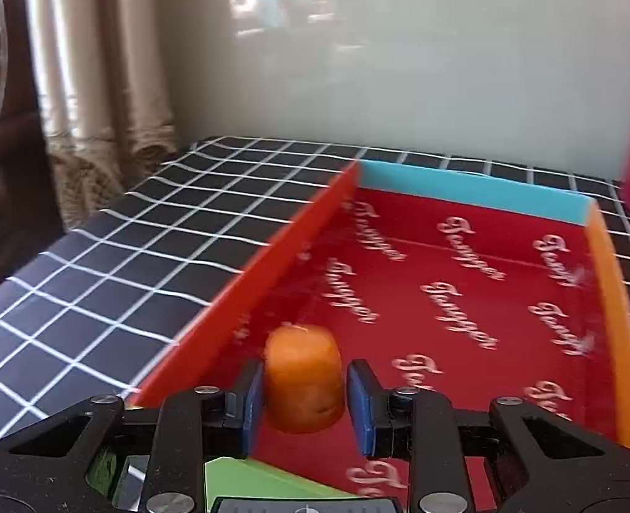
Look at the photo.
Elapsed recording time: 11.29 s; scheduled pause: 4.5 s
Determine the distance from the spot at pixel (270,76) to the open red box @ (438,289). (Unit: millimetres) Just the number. 395
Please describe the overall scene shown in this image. A black robotic gripper holds a rounded orange object above a shallow box with a red, script-patterned interior and colored sides. The box rests on a dark surface with a white grid pattern. A pale, glossy wall and a beige curtain are visible in the background.
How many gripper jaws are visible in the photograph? Two
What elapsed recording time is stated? 11.29 s
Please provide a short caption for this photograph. Gripper holding an orange object
